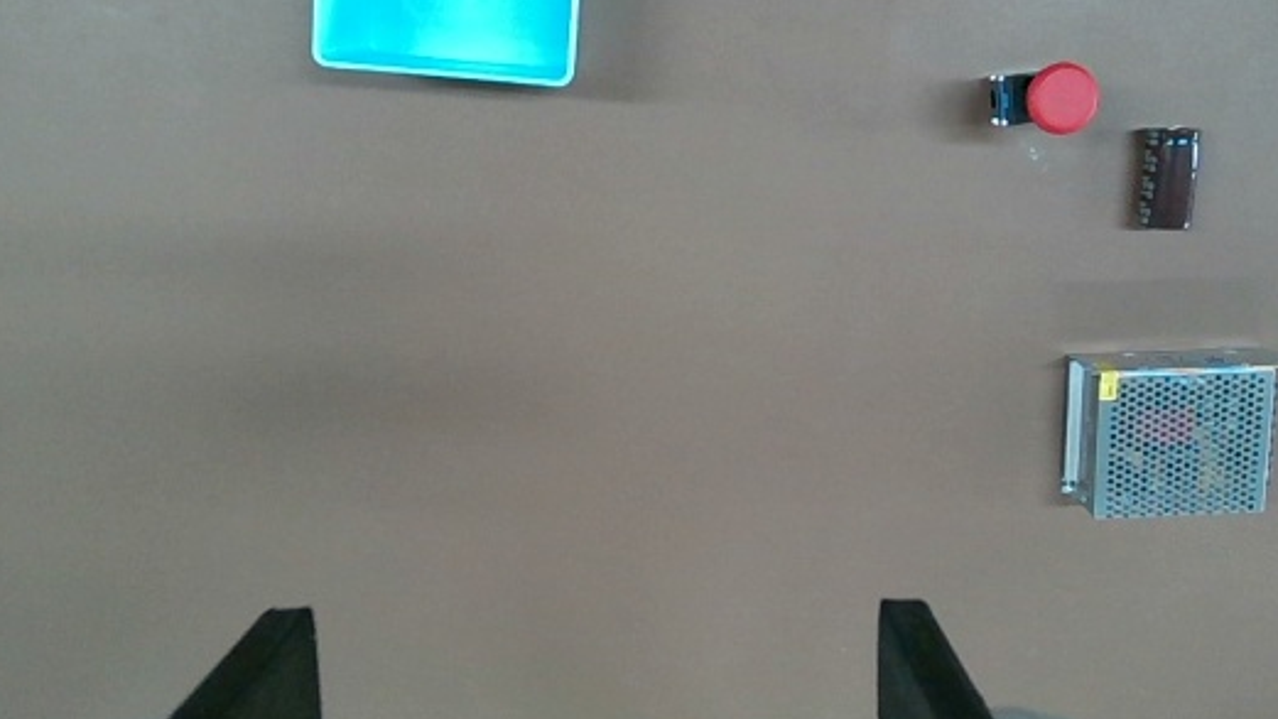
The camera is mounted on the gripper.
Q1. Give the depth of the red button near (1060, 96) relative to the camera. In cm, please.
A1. 50.9 centimetres.

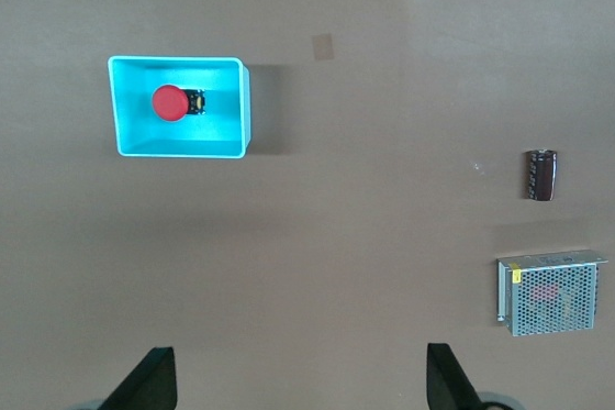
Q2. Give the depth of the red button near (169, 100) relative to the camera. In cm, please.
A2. 44.7 centimetres.

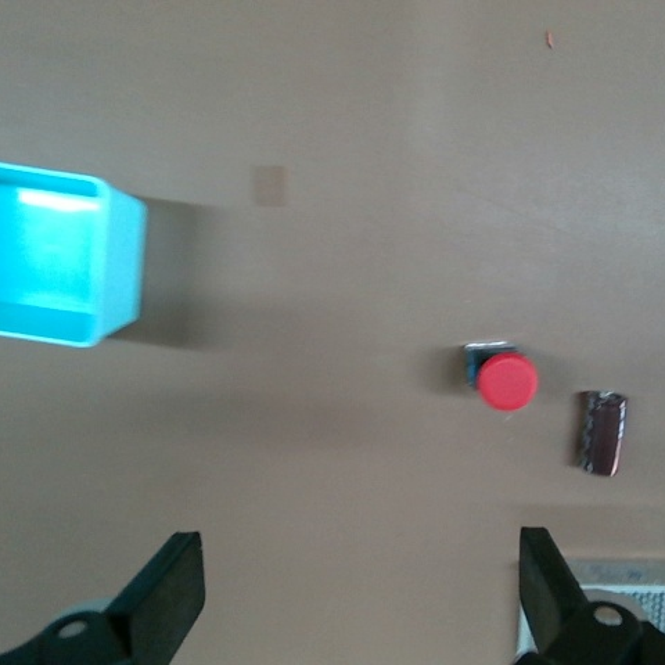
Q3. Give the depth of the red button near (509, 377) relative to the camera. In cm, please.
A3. 34.6 centimetres.

